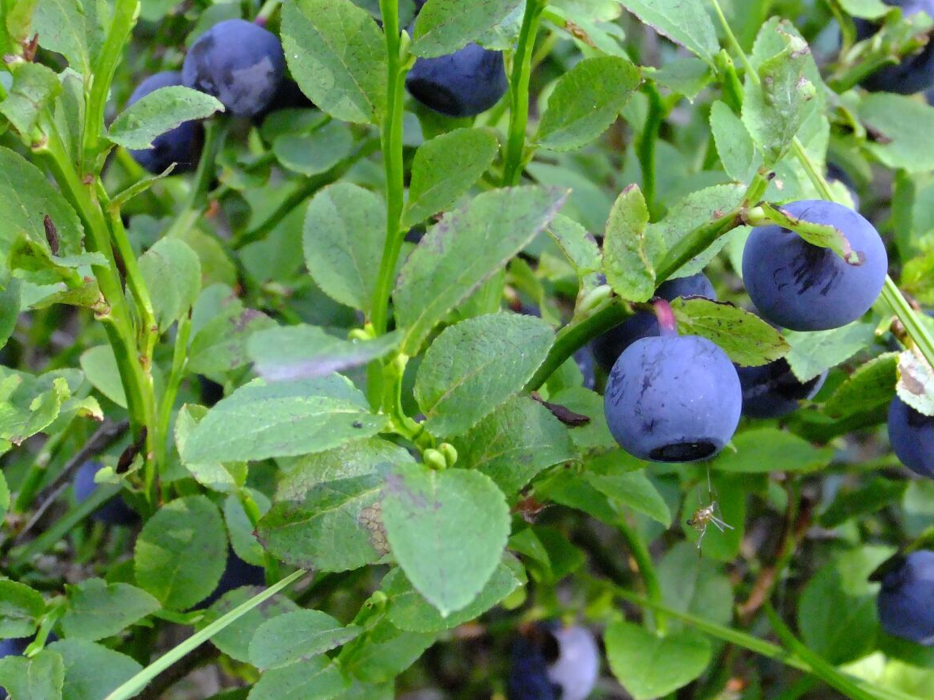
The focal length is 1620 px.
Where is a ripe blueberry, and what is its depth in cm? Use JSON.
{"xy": [673, 396], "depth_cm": 9.5}
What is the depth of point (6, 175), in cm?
10.2
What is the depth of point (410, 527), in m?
0.088
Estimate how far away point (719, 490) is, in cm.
14.6
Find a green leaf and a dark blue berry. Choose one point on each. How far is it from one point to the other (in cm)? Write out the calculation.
Green leaf: at (281, 421), depth ≈ 9.0 cm
Dark blue berry: at (813, 270), depth ≈ 9.9 cm
Offset across the image ≈ 3.2 cm
Depth offset = 9.9 − 9.0 = 0.9 cm
Distance = √(offset across the image² + depth offset²) = √(3.2² + 0.9²) = 3.3 cm
